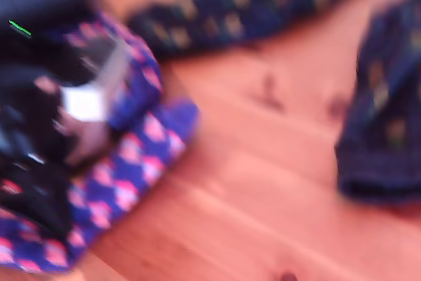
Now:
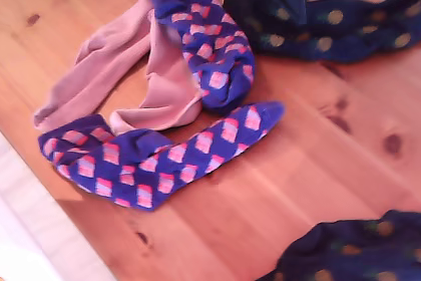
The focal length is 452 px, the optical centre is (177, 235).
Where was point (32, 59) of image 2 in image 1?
out of view
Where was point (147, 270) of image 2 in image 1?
out of view
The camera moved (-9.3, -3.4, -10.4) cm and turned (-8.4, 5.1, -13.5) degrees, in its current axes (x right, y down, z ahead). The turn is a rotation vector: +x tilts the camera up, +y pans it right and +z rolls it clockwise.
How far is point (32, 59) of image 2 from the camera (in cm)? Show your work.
In image 1: out of view, so can't triangulate
Estimated depth: about 57.1 cm
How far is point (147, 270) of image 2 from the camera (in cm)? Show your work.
In image 1: out of view, so can't triangulate
Estimated depth: about 43.8 cm
